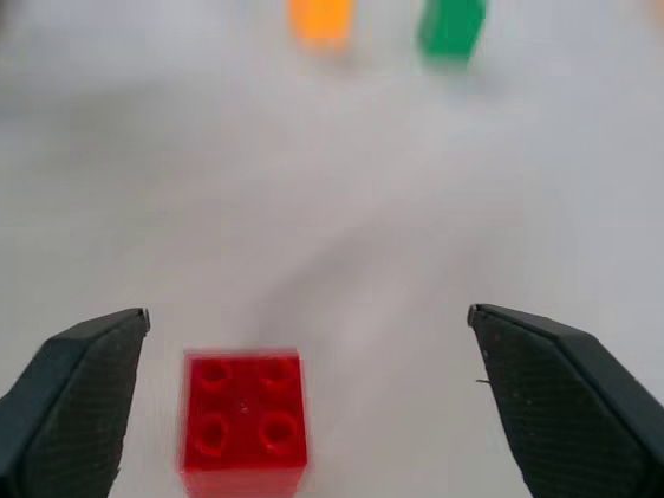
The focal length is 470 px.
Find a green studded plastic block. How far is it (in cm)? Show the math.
Pixel: (450, 23)
Edges: (419, 25), (480, 31)
Span in pixels = √((480 - 419)² + (31 - 25)²) = 61 px
Real span ≈ 4.1 cm
Depth = focal length · real span / span in pixels = 470 · 4.1 / 61 = 31.6 cm
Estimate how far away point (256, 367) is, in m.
0.132
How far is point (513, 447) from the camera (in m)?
0.087
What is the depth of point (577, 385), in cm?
6.9
